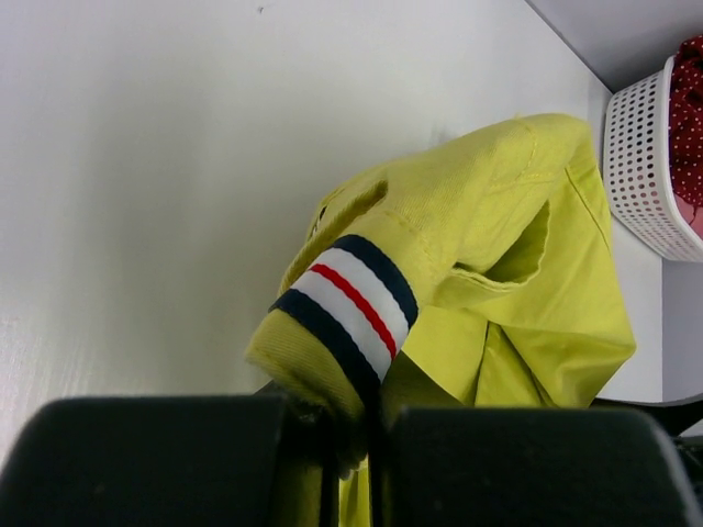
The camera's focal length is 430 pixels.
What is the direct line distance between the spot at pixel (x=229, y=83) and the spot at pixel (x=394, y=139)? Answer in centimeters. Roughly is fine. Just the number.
14
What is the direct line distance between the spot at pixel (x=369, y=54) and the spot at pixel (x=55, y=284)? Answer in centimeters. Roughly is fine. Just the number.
27
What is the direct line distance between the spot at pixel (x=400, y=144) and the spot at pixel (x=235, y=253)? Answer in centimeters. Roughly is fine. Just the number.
17
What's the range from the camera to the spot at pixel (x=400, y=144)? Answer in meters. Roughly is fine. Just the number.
0.35
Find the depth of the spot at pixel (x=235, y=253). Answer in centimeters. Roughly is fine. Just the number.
26
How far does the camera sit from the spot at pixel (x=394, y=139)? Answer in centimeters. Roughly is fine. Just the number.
35
